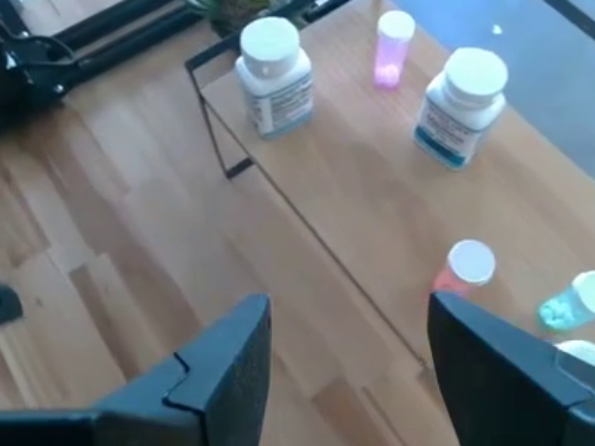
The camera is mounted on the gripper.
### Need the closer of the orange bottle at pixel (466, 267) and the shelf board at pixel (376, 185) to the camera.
In this photo, of the orange bottle at pixel (466, 267) and the shelf board at pixel (376, 185), the one closer to the camera is the orange bottle.

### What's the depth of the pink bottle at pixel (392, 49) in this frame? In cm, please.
The pink bottle at pixel (392, 49) appears at a camera distance of 35.9 centimetres.

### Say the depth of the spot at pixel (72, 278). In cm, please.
From where the picture was taken, the spot at pixel (72, 278) is about 50.1 centimetres away.

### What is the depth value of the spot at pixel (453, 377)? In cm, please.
The spot at pixel (453, 377) appears at a camera distance of 9.2 centimetres.

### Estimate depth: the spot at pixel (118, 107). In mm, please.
The spot at pixel (118, 107) has a depth from the camera of 588 millimetres.

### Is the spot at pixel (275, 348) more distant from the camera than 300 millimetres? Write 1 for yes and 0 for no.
1

